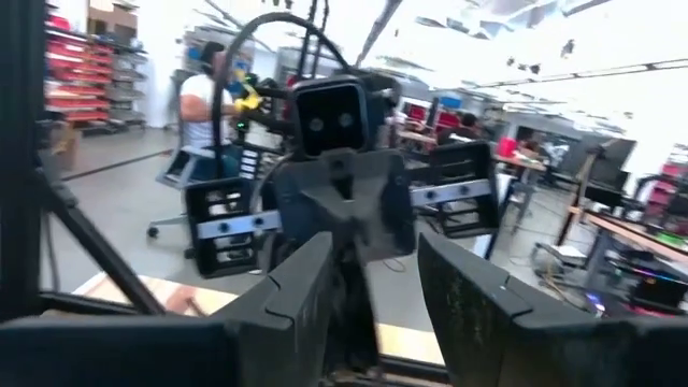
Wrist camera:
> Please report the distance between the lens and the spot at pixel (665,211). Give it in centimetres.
280.6 cm
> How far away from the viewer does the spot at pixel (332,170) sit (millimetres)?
187 mm
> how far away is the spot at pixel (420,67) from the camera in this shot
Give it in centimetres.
478.9 cm
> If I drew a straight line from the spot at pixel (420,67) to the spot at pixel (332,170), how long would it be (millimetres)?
5024 mm
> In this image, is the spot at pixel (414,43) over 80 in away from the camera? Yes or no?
Yes
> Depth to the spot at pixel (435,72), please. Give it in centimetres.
480.2 cm
